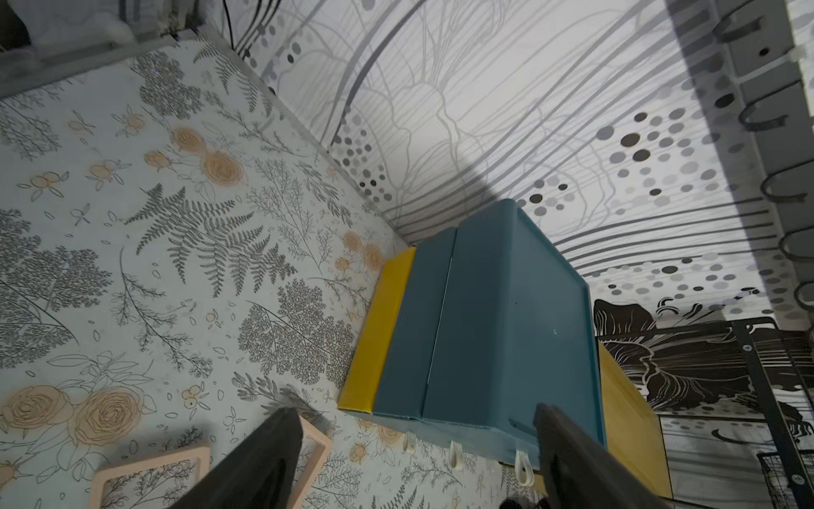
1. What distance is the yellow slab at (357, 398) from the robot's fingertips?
24.7 cm
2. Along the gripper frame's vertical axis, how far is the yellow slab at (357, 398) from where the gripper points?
down: 18.5 cm
